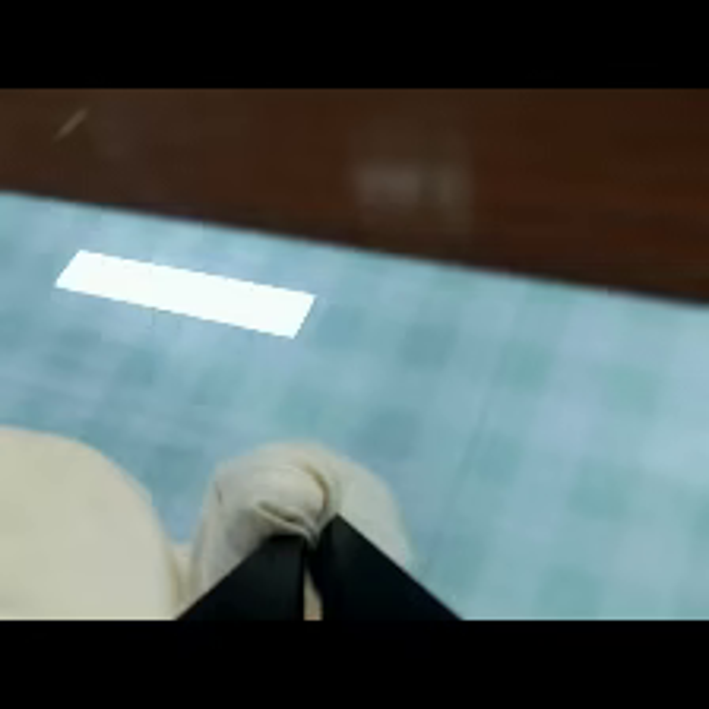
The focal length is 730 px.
Query: Depth to point (596, 523), please. (Unit: millimeters)
Result: about 479 millimeters
Query: Point (156, 447) — depth (millimeters)?
Result: about 582 millimeters
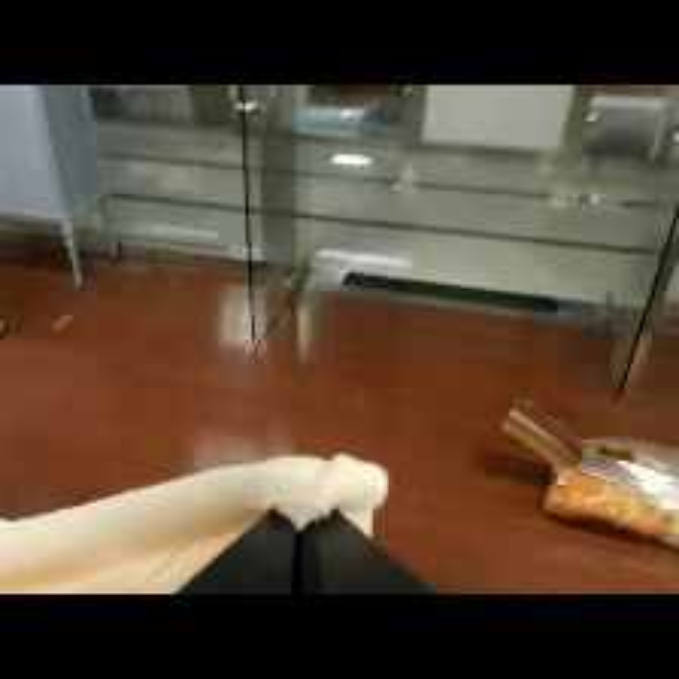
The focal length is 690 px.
Query: Depth to point (459, 247), please. (Unit: millimeters)
Result: about 2563 millimeters
Query: Point (565, 295) — depth (millimeters)?
Result: about 2553 millimeters
